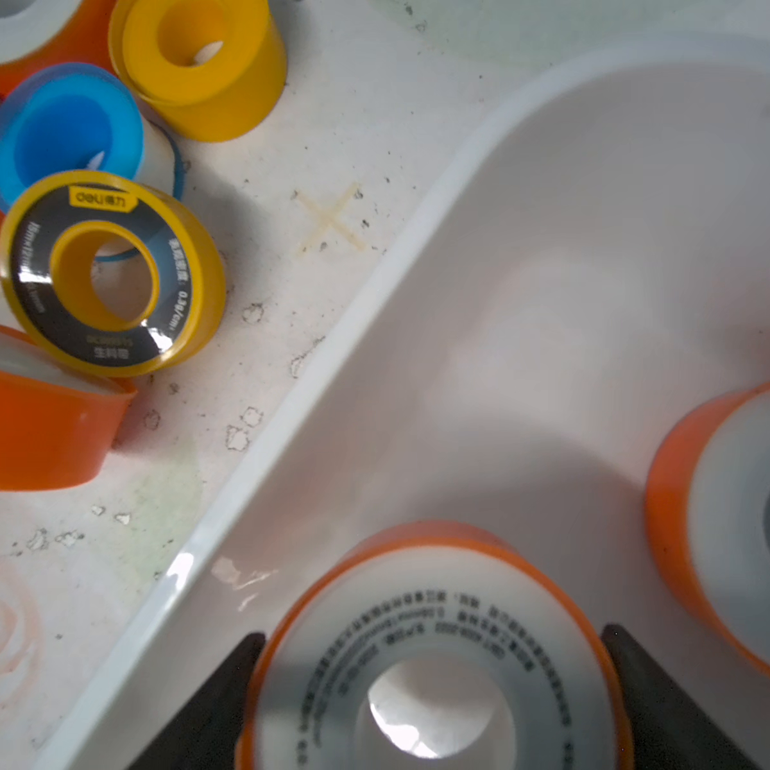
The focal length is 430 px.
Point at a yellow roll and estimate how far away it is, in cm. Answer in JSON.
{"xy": [218, 97], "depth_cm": 14.7}
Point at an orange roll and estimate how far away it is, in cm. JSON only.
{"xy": [0, 41], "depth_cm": 14.7}
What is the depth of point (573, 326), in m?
0.138
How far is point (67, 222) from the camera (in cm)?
12.4
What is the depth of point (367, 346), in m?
0.084
